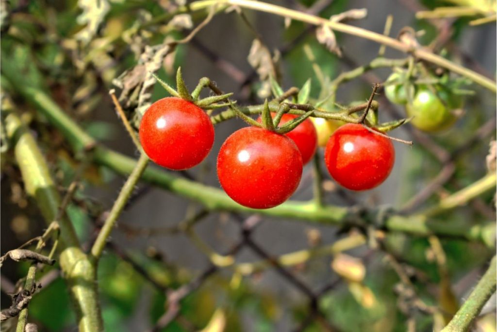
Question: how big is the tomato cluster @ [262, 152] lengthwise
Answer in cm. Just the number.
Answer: 7.1

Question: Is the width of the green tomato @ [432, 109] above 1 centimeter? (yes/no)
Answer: yes

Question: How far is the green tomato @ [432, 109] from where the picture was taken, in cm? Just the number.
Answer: 28.5

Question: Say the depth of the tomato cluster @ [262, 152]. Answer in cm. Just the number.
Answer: 21.7

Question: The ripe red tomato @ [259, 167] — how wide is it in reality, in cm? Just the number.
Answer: 2.4

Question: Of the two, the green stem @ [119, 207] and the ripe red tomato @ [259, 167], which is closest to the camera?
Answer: ripe red tomato

